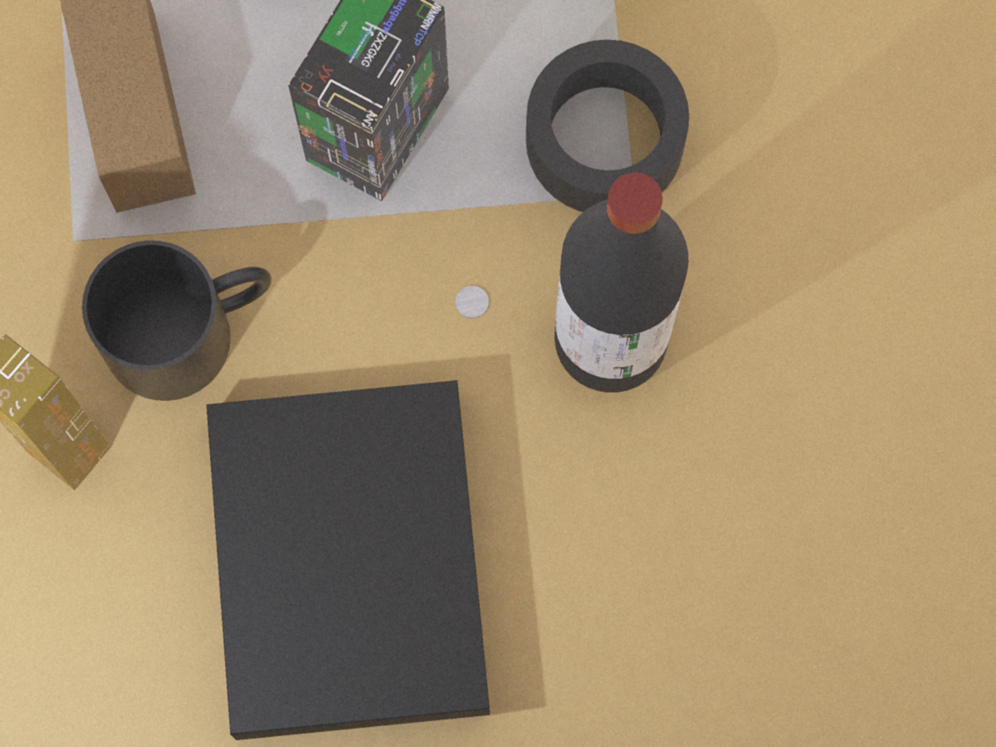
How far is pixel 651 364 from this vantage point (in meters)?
1.597

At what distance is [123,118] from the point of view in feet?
5.241

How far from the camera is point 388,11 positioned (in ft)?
5.064

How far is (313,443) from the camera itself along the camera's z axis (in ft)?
5.213

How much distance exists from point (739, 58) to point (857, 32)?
84mm

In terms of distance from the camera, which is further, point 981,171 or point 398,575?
point 981,171

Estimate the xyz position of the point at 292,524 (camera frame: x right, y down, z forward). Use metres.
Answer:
(-0.132, 0.096, 1.576)

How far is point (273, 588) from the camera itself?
5.139ft

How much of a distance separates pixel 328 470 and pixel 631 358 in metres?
0.209

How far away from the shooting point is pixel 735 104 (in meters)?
1.686

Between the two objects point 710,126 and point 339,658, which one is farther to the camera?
point 710,126

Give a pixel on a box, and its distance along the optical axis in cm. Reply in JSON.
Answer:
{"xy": [371, 89], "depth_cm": 153.1}

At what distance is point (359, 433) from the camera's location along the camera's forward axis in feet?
5.218

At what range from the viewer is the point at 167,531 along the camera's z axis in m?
1.615

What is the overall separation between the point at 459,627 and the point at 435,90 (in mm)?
361

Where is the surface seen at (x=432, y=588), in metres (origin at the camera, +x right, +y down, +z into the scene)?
(-0.041, 0.137, 1.566)

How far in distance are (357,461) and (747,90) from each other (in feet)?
1.236
